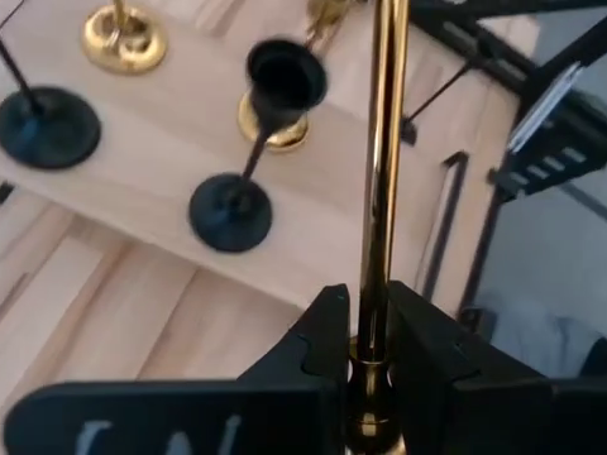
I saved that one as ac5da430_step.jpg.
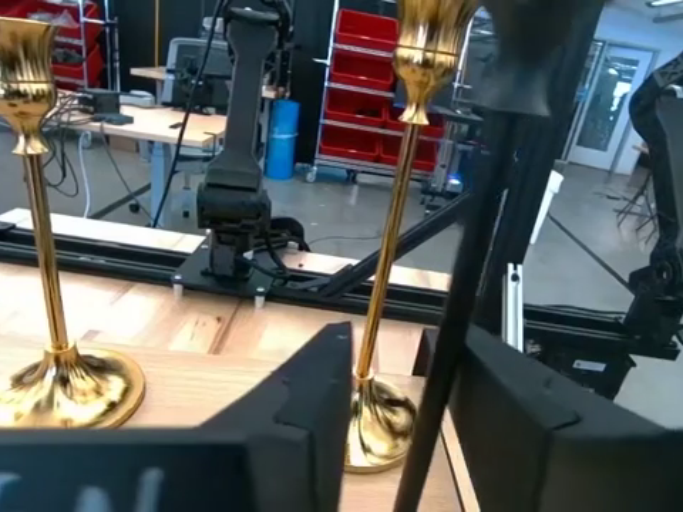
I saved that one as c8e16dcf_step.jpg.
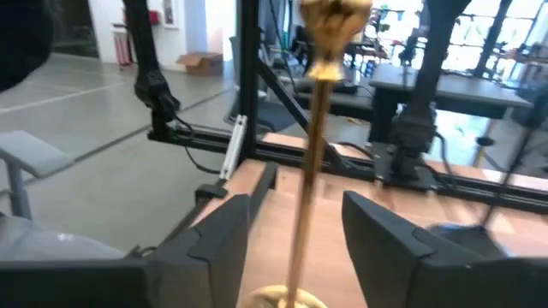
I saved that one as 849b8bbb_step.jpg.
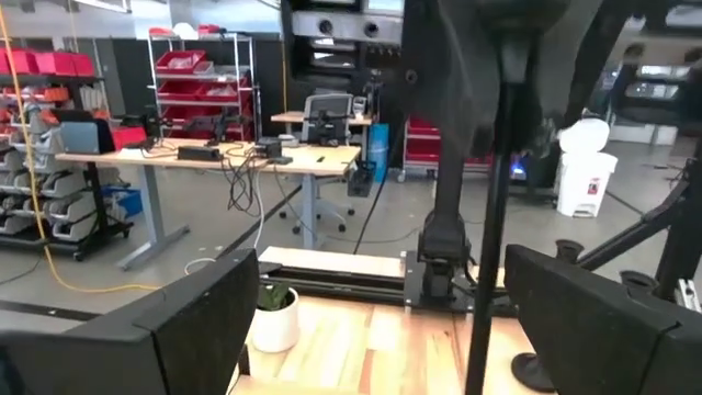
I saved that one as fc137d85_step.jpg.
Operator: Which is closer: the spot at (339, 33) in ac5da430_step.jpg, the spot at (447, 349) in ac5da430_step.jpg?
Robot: the spot at (447, 349) in ac5da430_step.jpg
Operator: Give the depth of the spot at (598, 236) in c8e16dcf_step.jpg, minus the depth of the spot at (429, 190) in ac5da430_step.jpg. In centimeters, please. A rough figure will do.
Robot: 383 cm
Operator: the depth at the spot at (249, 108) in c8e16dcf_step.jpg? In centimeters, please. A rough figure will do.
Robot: 61 cm
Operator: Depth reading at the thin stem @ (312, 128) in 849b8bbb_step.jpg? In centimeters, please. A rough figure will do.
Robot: 10 cm
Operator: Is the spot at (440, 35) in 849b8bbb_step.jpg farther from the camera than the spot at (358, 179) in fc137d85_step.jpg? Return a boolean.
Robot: false
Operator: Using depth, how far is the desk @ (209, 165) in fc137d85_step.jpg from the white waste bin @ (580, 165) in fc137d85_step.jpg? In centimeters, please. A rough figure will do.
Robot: 328 cm
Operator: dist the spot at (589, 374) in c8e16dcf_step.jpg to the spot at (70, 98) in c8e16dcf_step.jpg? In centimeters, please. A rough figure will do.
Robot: 212 cm
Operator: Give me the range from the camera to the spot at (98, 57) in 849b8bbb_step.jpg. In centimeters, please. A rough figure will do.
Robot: 559 cm
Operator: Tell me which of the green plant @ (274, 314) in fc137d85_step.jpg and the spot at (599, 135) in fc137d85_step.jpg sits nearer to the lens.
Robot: the green plant @ (274, 314) in fc137d85_step.jpg
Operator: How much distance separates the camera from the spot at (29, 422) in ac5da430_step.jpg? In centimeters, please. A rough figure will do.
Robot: 4 cm
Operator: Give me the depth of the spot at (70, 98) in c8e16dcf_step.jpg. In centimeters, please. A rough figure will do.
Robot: 193 cm
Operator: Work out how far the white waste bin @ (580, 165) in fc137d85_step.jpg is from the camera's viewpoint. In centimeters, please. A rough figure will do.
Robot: 337 cm
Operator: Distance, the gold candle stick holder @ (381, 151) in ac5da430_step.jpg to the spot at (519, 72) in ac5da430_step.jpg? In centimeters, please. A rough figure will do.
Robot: 75 cm
